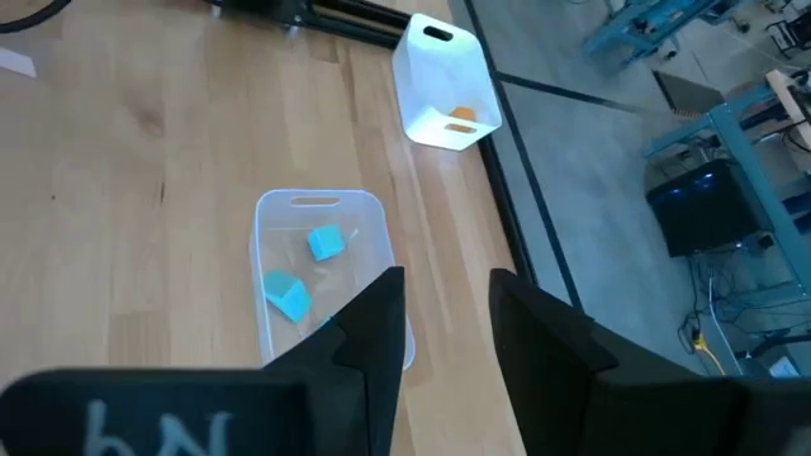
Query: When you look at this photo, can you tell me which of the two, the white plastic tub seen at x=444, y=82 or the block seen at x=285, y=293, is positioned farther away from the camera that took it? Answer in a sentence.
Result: I think the white plastic tub.
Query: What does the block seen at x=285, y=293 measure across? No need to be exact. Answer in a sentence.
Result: It measures about 4 centimeters.
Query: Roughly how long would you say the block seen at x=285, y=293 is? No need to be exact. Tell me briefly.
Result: Around 6 centimeters, longest side.
